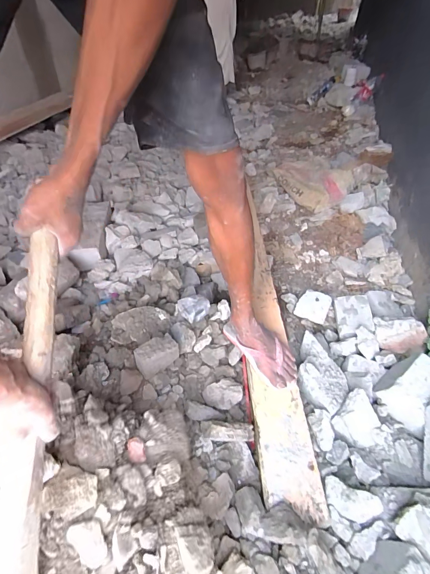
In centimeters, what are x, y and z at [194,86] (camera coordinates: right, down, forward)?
(-2.7, -26.8, 41.9)

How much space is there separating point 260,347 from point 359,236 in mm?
755

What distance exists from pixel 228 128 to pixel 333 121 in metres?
1.85

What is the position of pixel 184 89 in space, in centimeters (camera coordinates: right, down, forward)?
(-4.0, -26.4, 41.9)

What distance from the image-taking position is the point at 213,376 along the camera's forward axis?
0.81 m

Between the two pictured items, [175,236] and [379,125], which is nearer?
[175,236]

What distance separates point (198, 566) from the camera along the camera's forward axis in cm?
42.7

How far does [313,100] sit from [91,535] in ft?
8.31

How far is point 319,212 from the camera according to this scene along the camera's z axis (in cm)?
137.6

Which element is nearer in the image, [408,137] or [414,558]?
[414,558]

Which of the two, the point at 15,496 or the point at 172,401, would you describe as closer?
the point at 15,496

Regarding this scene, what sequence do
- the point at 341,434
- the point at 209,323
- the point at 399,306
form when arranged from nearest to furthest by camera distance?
the point at 341,434 → the point at 209,323 → the point at 399,306

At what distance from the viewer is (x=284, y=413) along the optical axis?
72.1 centimetres

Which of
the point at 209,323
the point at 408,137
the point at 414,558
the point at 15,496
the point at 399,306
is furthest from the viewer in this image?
the point at 408,137

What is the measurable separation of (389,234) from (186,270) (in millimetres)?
884

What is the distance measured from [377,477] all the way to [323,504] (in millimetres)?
141

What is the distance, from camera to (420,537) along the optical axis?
1.734 ft

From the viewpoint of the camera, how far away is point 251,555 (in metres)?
0.54

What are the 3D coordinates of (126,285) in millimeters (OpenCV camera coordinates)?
(-297, -4, 1047)

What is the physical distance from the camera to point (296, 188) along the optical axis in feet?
4.65

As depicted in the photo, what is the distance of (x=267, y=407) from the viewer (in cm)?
72.9

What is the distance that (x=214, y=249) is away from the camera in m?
0.63

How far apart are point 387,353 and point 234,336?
0.42 metres
